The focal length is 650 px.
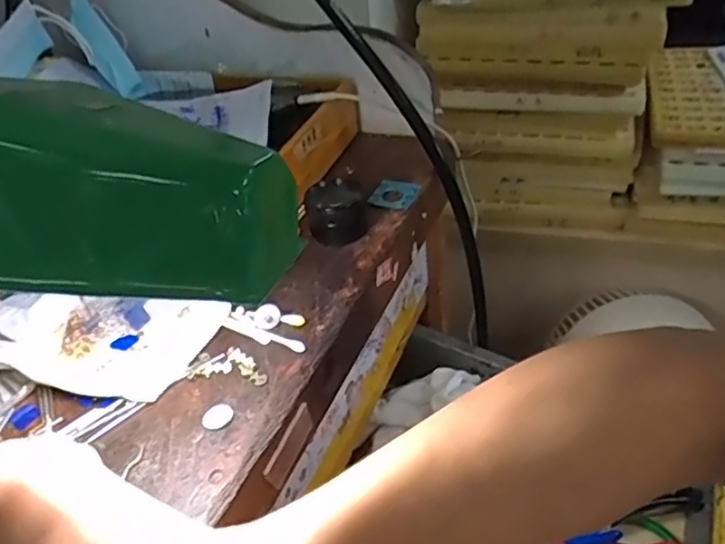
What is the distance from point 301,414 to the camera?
13.73 inches

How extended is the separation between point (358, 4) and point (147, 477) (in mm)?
507

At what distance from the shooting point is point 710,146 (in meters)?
0.73

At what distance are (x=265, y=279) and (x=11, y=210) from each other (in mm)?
77

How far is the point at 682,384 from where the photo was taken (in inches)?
10.77

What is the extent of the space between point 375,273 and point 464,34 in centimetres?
41.6

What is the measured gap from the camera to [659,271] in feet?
2.79

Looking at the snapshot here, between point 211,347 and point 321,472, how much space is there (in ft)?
0.40

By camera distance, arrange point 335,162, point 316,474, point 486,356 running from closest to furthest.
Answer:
point 316,474 < point 335,162 < point 486,356

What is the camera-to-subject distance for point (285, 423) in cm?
33.2

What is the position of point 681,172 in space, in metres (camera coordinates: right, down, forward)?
(0.361, -0.112, 0.741)

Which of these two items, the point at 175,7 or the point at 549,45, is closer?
the point at 175,7

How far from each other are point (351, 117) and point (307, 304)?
0.21 metres

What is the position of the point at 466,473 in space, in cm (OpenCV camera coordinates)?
(3.8, 7.3, 23.8)

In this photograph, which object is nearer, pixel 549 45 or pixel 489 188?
pixel 549 45

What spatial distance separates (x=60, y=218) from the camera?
7.61 inches

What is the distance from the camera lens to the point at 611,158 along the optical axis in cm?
76.4

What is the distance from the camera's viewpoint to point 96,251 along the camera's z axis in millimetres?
197

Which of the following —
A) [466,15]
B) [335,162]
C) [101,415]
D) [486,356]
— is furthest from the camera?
[466,15]

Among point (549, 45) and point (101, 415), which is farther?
point (549, 45)

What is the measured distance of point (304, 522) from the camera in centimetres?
22.5

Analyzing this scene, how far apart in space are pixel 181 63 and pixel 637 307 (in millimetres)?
554

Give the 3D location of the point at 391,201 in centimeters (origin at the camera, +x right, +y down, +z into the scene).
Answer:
(2.1, -5.1, 47.6)
